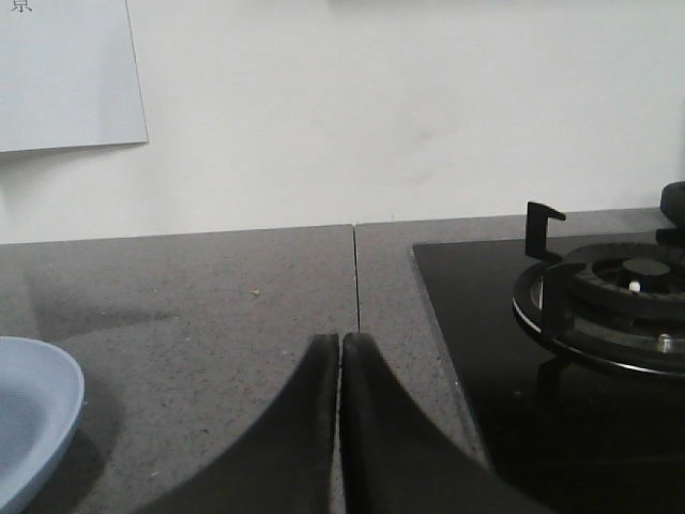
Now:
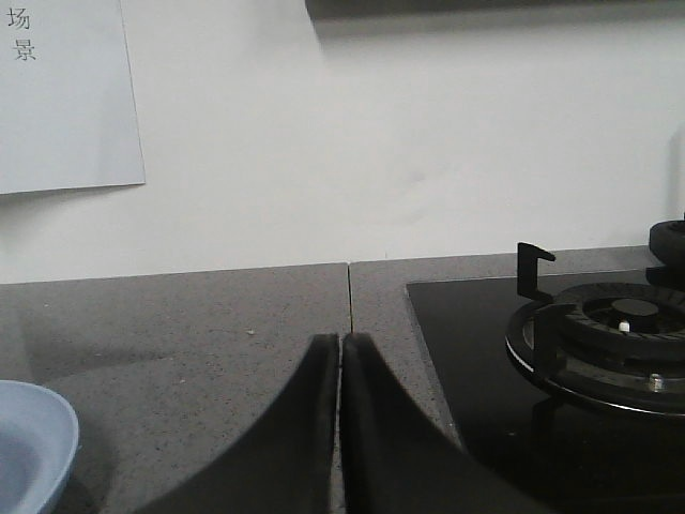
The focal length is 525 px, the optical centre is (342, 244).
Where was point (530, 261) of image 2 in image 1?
[539, 221]
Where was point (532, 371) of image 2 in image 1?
[539, 331]
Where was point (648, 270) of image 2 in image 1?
[658, 231]
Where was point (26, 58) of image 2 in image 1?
[22, 9]
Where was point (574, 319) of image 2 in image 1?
[583, 279]
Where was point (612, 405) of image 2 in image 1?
[619, 365]
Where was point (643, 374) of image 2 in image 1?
[652, 334]
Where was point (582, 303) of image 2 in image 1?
[592, 263]
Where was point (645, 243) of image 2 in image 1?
[657, 205]
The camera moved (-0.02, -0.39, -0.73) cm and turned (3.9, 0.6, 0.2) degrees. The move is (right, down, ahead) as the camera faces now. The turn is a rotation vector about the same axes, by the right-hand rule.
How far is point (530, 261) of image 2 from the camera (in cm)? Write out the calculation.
In image 1: (539, 221)
Lens distortion: small
Corrected for the turn = (539, 221) rotated by (-3.9, -0.6, -0.2) degrees = (533, 256)
Shift in y = 256 - 261 = -5 px, too small to triangulate
Depth ≈ 48.0 cm
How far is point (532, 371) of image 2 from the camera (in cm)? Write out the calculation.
In image 1: (539, 331)
Lens distortion: small
Corrected for the turn = (539, 331) rotated by (-3.9, -0.6, -0.2) degrees = (536, 367)
Shift in x = 536 - 532 = 4 px, too small to triangulate
Depth ≈ 37.8 cm
